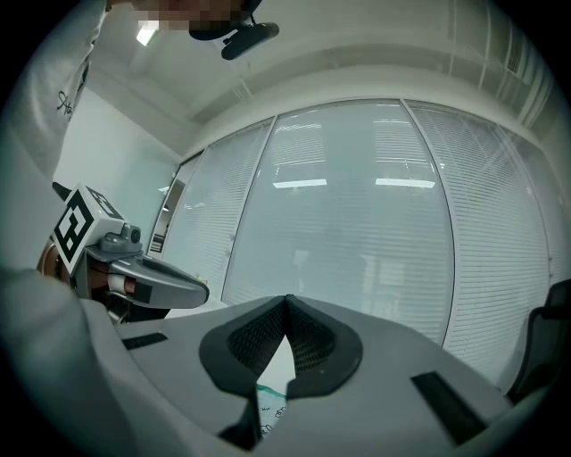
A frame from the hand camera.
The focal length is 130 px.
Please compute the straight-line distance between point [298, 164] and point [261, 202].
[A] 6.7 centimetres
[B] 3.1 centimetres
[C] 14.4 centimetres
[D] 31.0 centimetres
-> D
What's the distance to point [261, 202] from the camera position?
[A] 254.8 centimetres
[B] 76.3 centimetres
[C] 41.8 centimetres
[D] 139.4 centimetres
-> B
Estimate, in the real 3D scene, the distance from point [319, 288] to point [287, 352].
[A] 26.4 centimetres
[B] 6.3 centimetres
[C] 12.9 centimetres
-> A
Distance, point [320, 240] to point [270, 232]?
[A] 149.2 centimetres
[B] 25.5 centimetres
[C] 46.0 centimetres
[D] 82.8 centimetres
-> B
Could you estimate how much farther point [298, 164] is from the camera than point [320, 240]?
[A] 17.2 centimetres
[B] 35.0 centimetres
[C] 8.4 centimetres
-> A
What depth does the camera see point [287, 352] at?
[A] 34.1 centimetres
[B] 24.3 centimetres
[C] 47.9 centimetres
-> A
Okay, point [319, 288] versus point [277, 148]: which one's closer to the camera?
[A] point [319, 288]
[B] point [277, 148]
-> A
